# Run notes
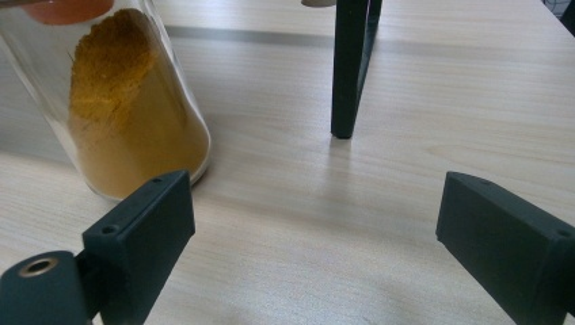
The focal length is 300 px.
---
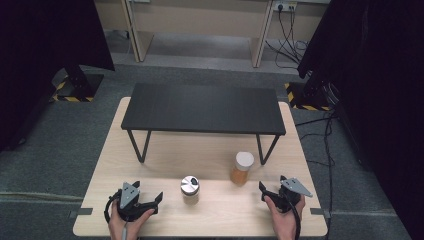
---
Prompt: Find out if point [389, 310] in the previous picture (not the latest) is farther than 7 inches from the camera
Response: no

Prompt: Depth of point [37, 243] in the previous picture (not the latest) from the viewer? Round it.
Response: about 7 inches

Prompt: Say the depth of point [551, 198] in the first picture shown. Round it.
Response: about 7 inches

